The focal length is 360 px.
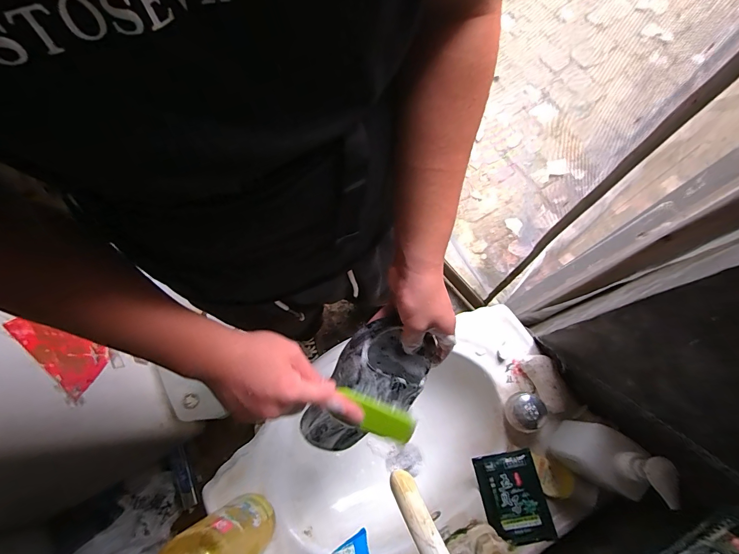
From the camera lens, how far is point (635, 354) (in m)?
0.425

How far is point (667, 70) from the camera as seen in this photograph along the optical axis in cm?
156.1

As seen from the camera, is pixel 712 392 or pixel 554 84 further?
pixel 554 84

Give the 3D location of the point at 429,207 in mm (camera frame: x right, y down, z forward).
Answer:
(64, -73, 382)

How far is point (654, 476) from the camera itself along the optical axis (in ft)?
1.269

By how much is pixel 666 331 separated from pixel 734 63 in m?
0.270

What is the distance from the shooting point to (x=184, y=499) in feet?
3.806

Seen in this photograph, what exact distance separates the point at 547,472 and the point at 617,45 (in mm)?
2005

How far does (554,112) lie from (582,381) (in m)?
1.513

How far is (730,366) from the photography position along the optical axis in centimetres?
31.8

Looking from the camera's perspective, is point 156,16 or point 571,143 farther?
point 571,143

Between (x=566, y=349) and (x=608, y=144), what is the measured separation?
4.626 ft

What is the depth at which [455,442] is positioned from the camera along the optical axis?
0.651 metres

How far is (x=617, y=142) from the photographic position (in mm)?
1531

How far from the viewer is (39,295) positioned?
1.035 feet

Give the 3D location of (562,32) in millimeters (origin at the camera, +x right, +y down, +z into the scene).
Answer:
(931, -1180, 1745)

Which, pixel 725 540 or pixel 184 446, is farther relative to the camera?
pixel 184 446

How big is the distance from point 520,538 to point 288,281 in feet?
1.613

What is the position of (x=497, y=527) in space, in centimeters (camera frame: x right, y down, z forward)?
(18.6, 36.3, 52.6)

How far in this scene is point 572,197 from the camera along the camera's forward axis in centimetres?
152.5

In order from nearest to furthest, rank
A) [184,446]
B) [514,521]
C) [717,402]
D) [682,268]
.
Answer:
[717,402]
[682,268]
[514,521]
[184,446]

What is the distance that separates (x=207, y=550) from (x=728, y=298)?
1.758 ft

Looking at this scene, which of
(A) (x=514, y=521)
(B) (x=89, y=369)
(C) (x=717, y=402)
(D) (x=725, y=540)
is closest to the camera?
(D) (x=725, y=540)
